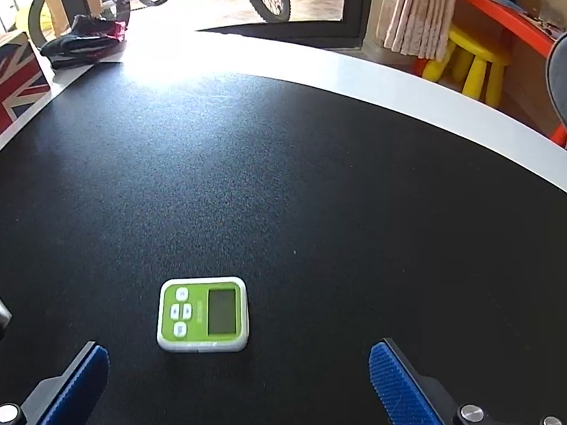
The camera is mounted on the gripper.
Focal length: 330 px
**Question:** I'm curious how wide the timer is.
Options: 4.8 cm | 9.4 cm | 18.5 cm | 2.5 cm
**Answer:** 4.8 cm

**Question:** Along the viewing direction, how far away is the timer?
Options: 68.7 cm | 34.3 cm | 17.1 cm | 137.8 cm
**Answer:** 17.1 cm

